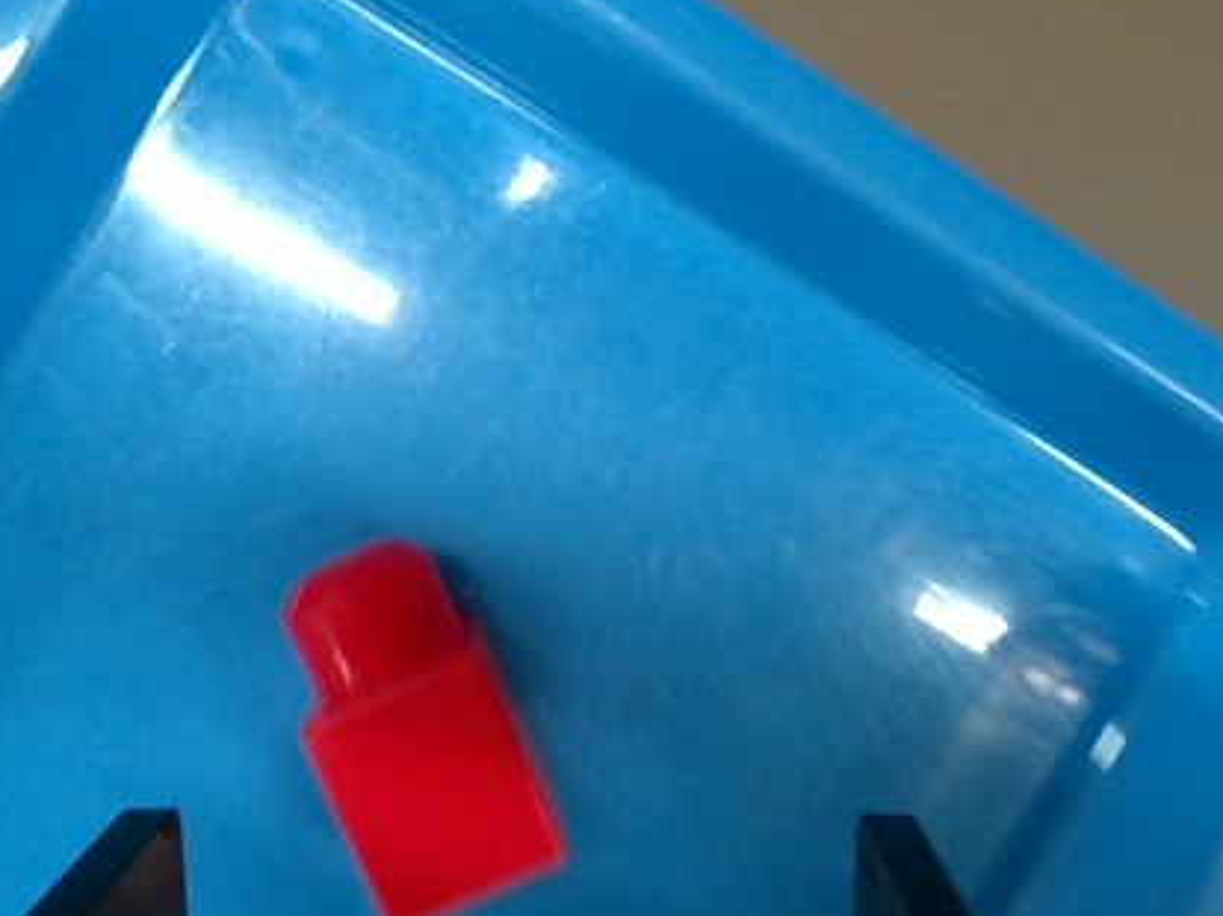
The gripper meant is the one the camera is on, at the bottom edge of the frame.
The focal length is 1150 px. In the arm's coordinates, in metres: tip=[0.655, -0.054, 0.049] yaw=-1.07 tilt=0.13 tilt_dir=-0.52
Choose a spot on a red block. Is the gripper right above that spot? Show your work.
Red block: at (420, 740)
Where the gripper would land: (513, 835)
Error right in the image ≈ -0.014 m
Error up in the image ≈ 0.016 m
Image right, in the arm's axes = (cos(yaw), sin(yaw)) = (cos(-1.07), sin(-1.07)) = (0.480, -0.877)
Image up, in the arm's axes = (-sin(yaw), cos(yaw)) = (0.877, 0.480)
Move = error right × image right + error up × image up = -0.014 × (0.480, -0.877) + 0.016 × (0.877, 0.480) = (0.007, 0.020) m
Target = tip + move = (0.655, -0.054) + (0.007, 0.020) = (0.662, -0.034) m
Distance to move = √(0.007² + 0.020²) = 0.021 m
Lined up (within 0.02 m)? 0.021 ≥ 0.02, so no
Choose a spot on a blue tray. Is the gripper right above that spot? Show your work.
Blue tray: at (819, 125)
Where the gripper would land: (513, 835)
Error right in the image ≈ 0.050 m
Error up in the image ≈ 0.113 m
Image right, in the arm's axes = (cos(yaw), sin(yaw)) = (cos(-1.07), sin(-1.07)) = (0.480, -0.877)
Image up, in the arm's axes = (-sin(yaw), cos(yaw)) = (0.877, 0.480)
Move = error right × image right + error up × image up = 0.050 × (0.480, -0.877) + 0.113 × (0.877, 0.480) = (0.123, 0.010) m
Target = tip + move = (0.655, -0.054) + (0.123, 0.010) = (0.778, -0.044) m
Distance to move = √(0.123² + 0.010²) = 0.123 m
Lined up (within 0.02 m)? 0.123 ≥ 0.02, so no
